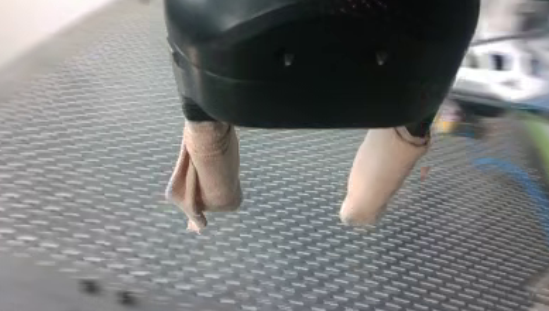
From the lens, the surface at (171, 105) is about 23.3 inches away.
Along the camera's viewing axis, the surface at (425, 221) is 20.4 inches out.
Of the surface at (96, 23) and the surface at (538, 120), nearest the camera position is the surface at (96, 23).
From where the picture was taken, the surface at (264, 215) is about 18.2 inches away.
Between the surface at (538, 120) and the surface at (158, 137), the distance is 29.4 inches.
